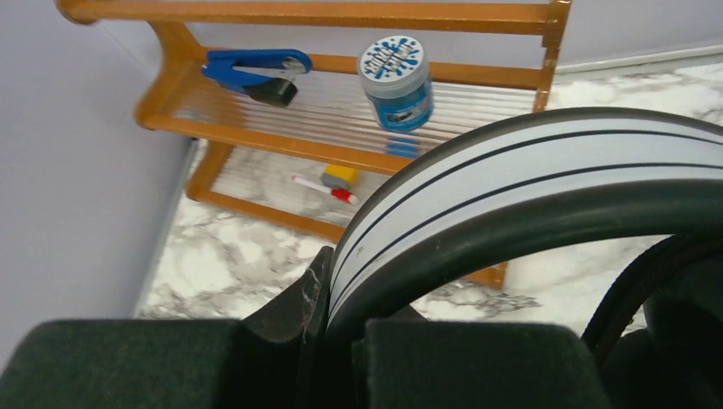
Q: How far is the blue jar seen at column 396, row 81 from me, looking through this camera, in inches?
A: Roughly 12.6 in
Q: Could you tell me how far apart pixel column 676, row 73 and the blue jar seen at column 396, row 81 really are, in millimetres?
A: Roughly 438 mm
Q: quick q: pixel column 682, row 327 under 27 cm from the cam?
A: Yes
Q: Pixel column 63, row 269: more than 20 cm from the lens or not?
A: Yes
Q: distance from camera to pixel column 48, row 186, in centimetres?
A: Roughly 48.1 cm
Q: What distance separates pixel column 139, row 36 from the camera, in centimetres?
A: Roughly 58.4 cm
